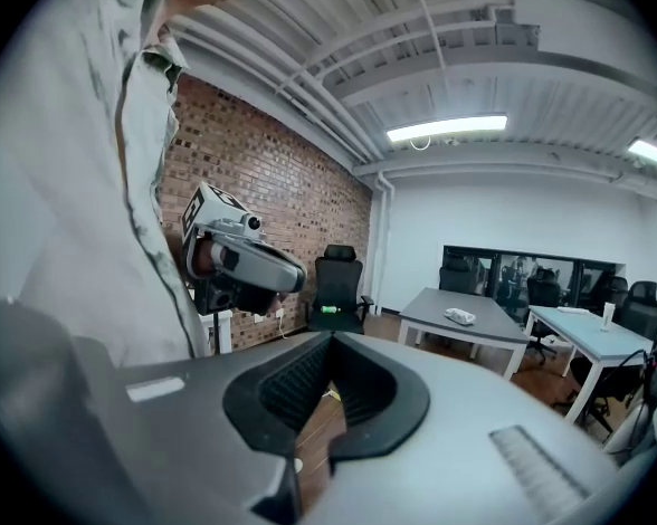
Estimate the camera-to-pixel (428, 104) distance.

1.31 m

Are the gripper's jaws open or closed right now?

The gripper looks open, with a clear gap between its dark jaws.

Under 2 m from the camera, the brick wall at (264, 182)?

Yes

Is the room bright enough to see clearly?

Yes, the room is well lit by long ceiling lights, and most things can be made out clearly.

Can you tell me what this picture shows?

It is a wide-angle view past a gripper into an office-like room with a brick wall, tables and black chairs, with someone in pale clothing close by on the left next to another device with a black-and-white marker on it.

